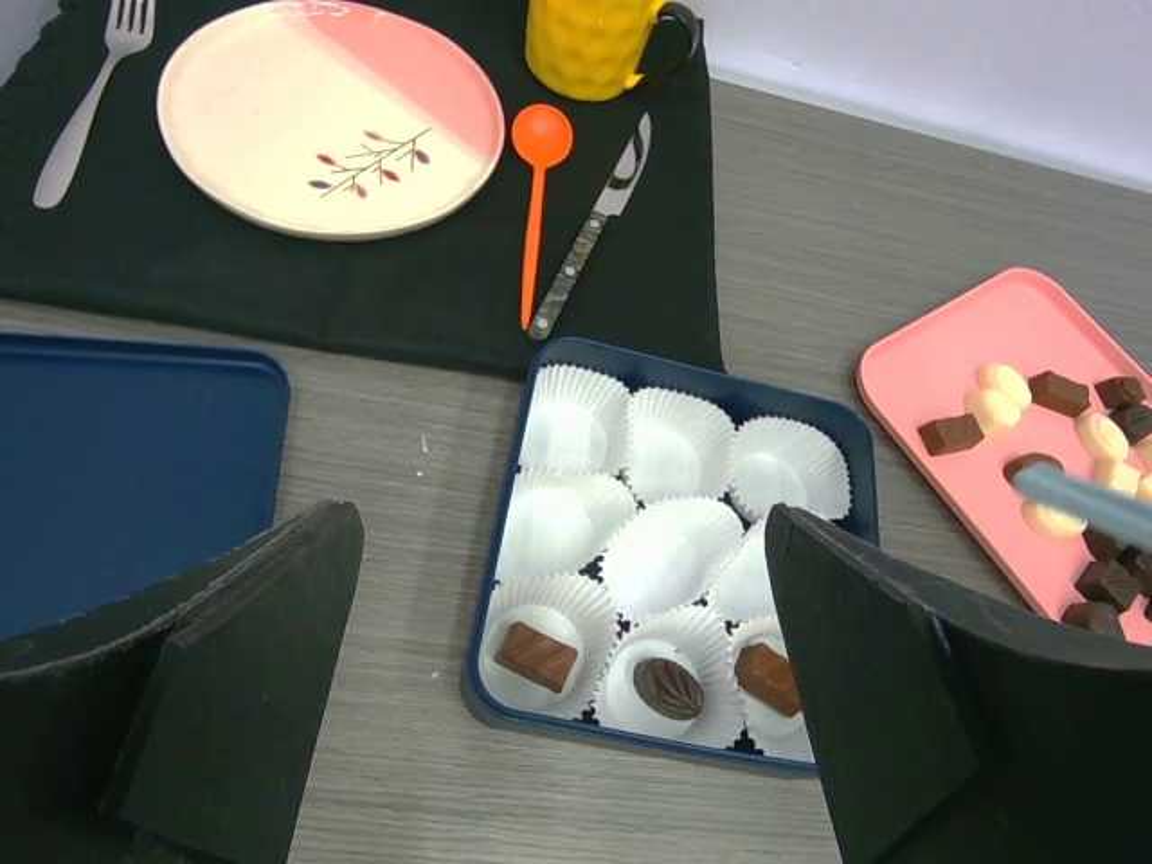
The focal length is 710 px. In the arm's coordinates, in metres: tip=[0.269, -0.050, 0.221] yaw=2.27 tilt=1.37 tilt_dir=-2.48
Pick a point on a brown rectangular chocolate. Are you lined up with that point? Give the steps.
Brown rectangular chocolate: at (533, 656)
Where the gripper would land if lowered straight down: (484, 663)
Error right in the picture ≈ 0.025 m
Error up in the picture ≈ 0.010 m
Picture right, in the arm's axes = (cos(yaw), sin(yaw)) = (cos(2.27), sin(2.27)) = (-0.644, 0.765)
Picture up, in the arm's axes = (-sin(yaw), cos(yaw)) = (-0.765, -0.644)
Move = error right · picture right + error up · picture up = 0.025 · (-0.644, 0.765) + 0.010 · (-0.765, -0.644) = (-0.024, 0.013) m
New position = tip + move = (0.269, -0.050) + (-0.024, 0.013) = (0.245, -0.037) m
Distance to move = √((-0.024)² + 0.013²) = 0.027 m
Lined up (within 0.02 m)? 0.027 ≥ 0.02, so no
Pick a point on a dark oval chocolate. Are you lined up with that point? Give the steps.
Dark oval chocolate: at (666, 684)
Where the gripper would land if lowered straight down: (484, 663)
Error right in the picture ≈ 0.089 m
Error up in the picture ≈ 0.000 m
Picture right, in the arm's axes = (cos(yaw), sin(yaw)) = (cos(2.27), sin(2.27)) = (-0.644, 0.765)
Picture up, in the arm's axes = (-sin(yaw), cos(yaw)) = (-0.765, -0.644)
Move = error right · picture right + error up · picture up = 0.089 · (-0.644, 0.765) + 0.000 · (-0.765, -0.644) = (-0.057, 0.068) m
New position = tip + move = (0.269, -0.050) + (-0.057, 0.068) = (0.212, 0.018) m
Distance to move = √((-0.057)² + 0.068²) = 0.089 m
Lined up (within 0.02 m)? 0.089 ≥ 0.02, so no
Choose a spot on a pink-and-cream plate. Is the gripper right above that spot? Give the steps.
Pink-and-cream plate: at (326, 117)
Where the gripper would land if lowered straight down: (484, 663)
Error right in the picture ≈ -0.118 m
Error up in the picture ≈ 0.334 m
Picture right, in the arm's axes = (cos(yaw), sin(yaw)) = (cos(2.27), sin(2.27)) = (-0.644, 0.765)
Picture up, in the arm's axes = (-sin(yaw), cos(yaw)) = (-0.765, -0.644)
Move = error right · picture right + error up · picture up = -0.118 · (-0.644, 0.765) + 0.334 · (-0.765, -0.644) = (-0.180, -0.305) m
New position = tip + move = (0.269, -0.050) + (-0.180, -0.305) = (0.089, -0.355) m
Distance to move = √((-0.180)² + (-0.305)²) = 0.354 m
Lined up (within 0.02 m)? 0.354 ≥ 0.02, so no
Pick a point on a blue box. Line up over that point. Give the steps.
Blue box: at (742, 396)
Where the gripper would land if lowered straight down: (484, 663)
Error right in the picture ≈ 0.131 m
Error up in the picture ≈ 0.147 m
Picture right, in the arm's axes = (cos(yaw), sin(yaw)) = (cos(2.27), sin(2.27)) = (-0.644, 0.765)
Picture up, in the arm's axes = (-sin(yaw), cos(yaw)) = (-0.765, -0.644)
Move = error right · picture right + error up · picture up = 0.131 · (-0.644, 0.765) + 0.147 · (-0.765, -0.644) = (-0.197, 0.006) m
New position = tip + move = (0.269, -0.050) + (-0.197, 0.006) = (0.072, -0.044) m
Distance to move = √((-0.197)² + 0.006²) = 0.197 m
Lined up to begin with (within 0.02 m)? 0.197 ≥ 0.02, so no
